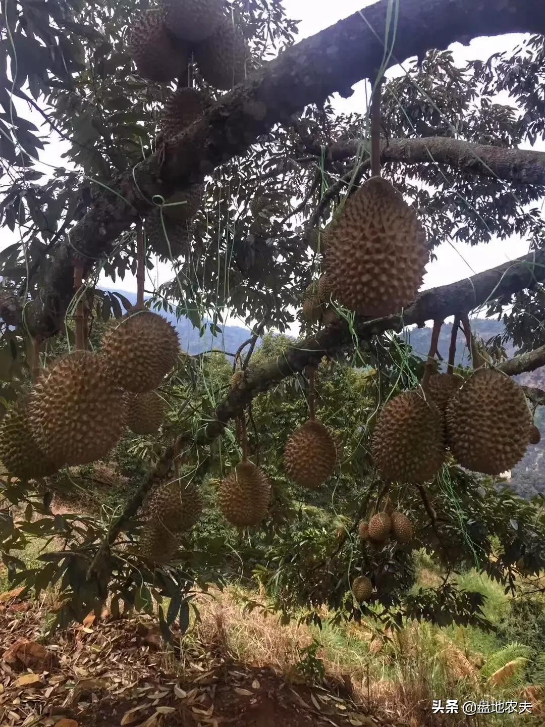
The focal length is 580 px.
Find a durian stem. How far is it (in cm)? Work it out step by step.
Position in the image: (376, 127)
Endpoints: (374, 176), (379, 71)
Span in pixels = sqrt((379 - 374)^2 + (176 - 71)^2) = 105 px
Real span ≈ 19.0 cm
Distance = focal length * real span / span in pixels = 580 * 19.0 / 105 = 105.0 cm
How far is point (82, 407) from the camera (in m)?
1.37
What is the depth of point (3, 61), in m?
1.56
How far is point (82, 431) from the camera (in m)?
1.36
